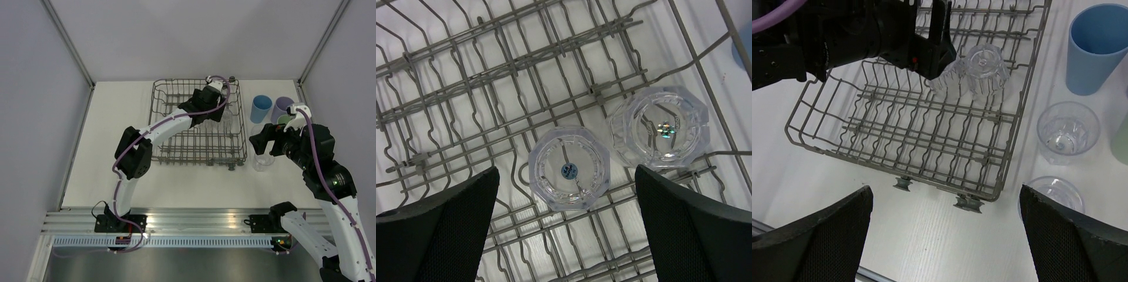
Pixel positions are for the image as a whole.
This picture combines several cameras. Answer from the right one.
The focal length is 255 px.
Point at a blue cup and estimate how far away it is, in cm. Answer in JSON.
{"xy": [1102, 45], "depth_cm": 40.0}
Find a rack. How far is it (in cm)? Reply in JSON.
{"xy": [871, 130], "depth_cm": 55.0}
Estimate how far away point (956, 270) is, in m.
0.424
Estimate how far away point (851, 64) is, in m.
0.629
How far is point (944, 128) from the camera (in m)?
0.506
